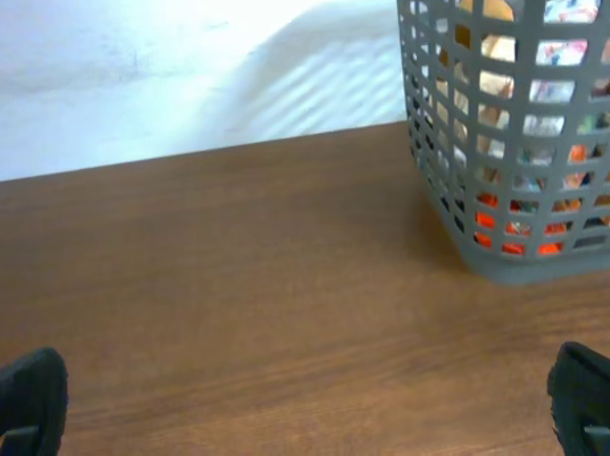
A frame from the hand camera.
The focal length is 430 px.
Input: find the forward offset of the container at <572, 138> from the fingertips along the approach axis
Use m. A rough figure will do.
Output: 0.19 meters
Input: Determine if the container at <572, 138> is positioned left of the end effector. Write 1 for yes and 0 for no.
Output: 0
